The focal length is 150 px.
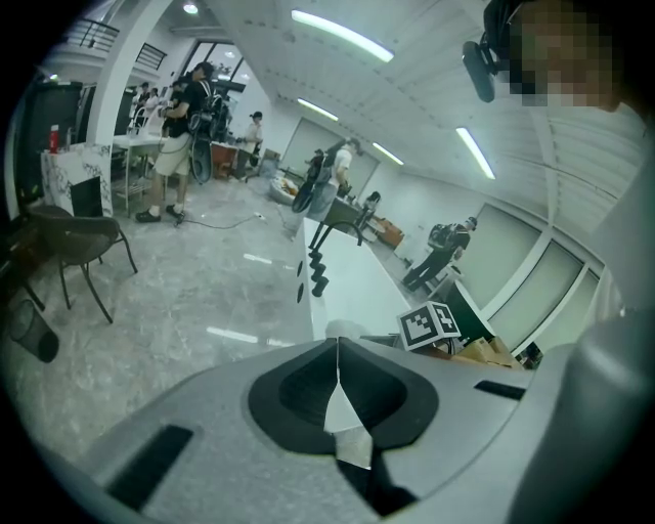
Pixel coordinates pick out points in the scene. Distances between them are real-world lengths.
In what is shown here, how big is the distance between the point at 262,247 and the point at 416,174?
5.374m

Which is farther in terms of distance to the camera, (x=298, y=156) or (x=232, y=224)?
(x=298, y=156)

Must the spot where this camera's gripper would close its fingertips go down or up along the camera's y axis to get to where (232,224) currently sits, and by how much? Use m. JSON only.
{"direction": "up", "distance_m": 0.536}

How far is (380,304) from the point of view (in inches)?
46.38

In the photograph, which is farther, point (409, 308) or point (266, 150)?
point (266, 150)

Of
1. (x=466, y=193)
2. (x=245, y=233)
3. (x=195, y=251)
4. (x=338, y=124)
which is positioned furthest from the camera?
(x=338, y=124)

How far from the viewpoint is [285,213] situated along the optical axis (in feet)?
9.356

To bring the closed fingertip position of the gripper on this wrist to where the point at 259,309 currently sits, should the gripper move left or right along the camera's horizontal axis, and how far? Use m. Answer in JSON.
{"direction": "left", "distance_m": 0.554}

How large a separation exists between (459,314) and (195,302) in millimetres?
3458

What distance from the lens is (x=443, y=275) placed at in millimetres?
2799

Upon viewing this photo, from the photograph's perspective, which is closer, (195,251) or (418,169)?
(195,251)

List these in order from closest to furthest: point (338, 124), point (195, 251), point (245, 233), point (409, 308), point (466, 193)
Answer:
point (409, 308) → point (195, 251) → point (245, 233) → point (466, 193) → point (338, 124)

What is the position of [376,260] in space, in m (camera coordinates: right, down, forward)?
(0.410, -0.020, 1.424)

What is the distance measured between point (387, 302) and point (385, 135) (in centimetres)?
457.5

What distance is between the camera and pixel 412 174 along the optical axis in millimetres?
4590

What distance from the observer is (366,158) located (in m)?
4.610

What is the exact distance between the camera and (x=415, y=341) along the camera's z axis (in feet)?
0.695

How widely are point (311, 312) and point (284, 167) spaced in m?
5.693

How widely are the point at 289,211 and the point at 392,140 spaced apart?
349.9cm

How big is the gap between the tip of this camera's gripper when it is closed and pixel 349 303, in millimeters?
1357

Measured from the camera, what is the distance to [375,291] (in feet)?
4.197

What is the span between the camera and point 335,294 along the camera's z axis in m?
1.447

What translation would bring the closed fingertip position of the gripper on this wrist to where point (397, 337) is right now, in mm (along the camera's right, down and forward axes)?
(107, 79, 136)

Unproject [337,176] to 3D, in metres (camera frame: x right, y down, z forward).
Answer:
(0.057, -1.033, 1.715)

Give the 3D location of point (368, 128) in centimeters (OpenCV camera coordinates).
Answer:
(103.4, -381.9, 353.0)

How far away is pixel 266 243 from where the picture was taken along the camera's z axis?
179.4 cm

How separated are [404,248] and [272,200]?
3710 mm
